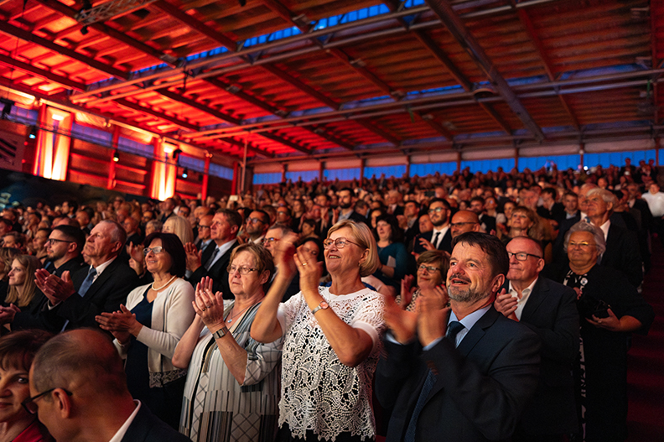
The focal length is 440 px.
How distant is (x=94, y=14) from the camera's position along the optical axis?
7837mm

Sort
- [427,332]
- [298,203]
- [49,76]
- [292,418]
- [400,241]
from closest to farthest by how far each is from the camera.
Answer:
[427,332], [292,418], [400,241], [298,203], [49,76]

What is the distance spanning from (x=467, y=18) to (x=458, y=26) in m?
0.25

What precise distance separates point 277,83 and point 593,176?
312 inches

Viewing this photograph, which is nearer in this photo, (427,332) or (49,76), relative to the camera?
(427,332)

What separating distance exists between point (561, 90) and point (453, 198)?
574 centimetres

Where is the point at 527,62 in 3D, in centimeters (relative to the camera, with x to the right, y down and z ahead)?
(424, -343, 953)

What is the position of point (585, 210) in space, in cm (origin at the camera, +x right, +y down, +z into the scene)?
(222, -9, 387)

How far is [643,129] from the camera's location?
42.8ft

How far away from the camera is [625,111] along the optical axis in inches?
478

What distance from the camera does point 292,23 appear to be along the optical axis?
7975mm

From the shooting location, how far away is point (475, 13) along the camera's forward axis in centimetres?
722

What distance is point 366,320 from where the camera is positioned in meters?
1.65

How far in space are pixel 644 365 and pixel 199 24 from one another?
28.0 feet

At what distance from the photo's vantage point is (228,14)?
26.4 feet

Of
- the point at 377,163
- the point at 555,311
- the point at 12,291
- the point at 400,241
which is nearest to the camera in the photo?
the point at 555,311

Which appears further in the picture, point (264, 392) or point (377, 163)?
point (377, 163)

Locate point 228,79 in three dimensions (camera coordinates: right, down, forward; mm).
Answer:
(-2697, -3690, 11444)

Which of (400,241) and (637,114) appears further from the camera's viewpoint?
(637,114)

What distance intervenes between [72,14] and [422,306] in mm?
9491

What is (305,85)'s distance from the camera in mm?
11382

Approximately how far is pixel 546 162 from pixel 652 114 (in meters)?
3.84

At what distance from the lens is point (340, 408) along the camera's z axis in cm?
164
